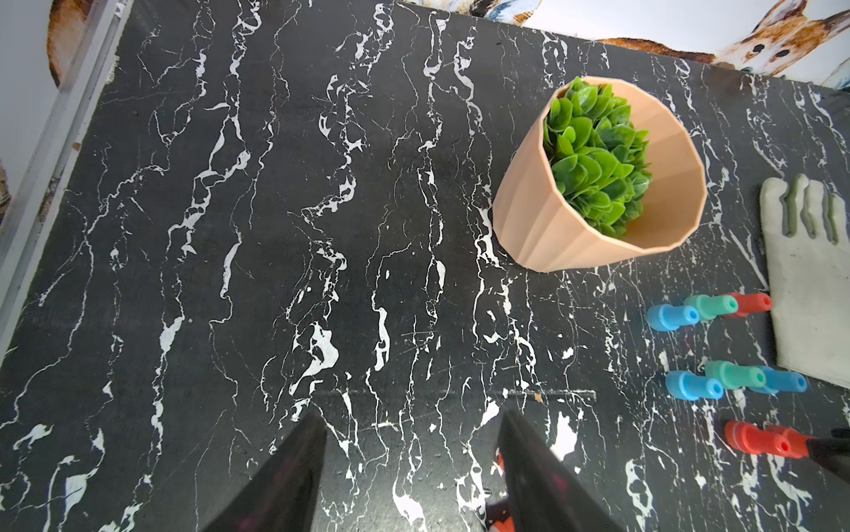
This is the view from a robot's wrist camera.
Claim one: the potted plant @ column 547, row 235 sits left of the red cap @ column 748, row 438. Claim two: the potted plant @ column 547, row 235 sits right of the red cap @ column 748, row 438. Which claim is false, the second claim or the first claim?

the second claim

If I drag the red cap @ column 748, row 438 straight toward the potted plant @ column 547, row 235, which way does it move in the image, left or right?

left

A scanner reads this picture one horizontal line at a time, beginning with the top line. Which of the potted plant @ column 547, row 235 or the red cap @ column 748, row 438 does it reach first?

the potted plant

